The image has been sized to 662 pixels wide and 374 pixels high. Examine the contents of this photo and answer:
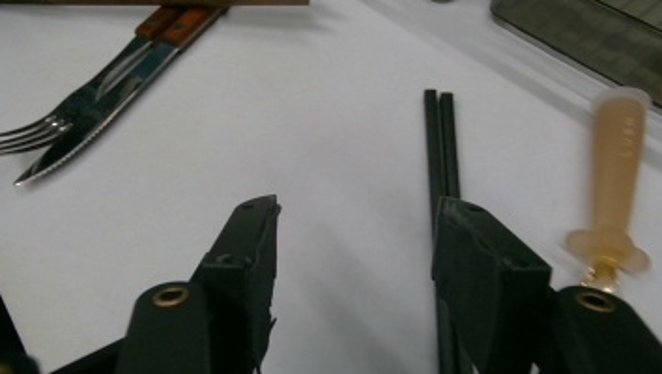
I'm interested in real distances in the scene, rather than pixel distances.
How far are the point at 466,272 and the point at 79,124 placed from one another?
198mm

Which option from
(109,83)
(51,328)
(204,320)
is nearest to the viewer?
(204,320)

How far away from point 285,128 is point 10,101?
0.159 m

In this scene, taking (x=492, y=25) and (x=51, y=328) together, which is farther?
(x=492, y=25)

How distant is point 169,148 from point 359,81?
10.2 cm

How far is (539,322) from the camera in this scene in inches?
2.79

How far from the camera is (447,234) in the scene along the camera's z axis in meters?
0.093

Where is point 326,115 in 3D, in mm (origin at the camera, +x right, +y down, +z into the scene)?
(-2, -35, 201)

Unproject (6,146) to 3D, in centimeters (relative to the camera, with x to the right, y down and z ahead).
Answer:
(-15.5, -1.9, 18.7)

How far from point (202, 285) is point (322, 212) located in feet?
0.336

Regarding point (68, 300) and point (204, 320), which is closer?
point (204, 320)

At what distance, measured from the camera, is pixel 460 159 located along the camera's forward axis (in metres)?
0.183

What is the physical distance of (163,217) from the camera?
0.570 feet

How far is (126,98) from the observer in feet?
0.677

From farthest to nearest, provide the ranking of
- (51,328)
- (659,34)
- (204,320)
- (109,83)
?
(109,83), (659,34), (51,328), (204,320)

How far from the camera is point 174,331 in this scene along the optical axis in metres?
0.060

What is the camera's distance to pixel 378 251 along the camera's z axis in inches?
6.34

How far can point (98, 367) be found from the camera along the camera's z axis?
6.2cm

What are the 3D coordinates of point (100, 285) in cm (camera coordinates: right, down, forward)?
(-9.3, 4.0, 15.9)

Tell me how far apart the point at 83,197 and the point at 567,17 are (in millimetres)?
243

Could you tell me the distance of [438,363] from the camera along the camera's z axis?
13.8 cm

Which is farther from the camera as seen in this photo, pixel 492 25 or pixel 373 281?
pixel 492 25

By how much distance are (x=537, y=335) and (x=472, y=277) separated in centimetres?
1.5
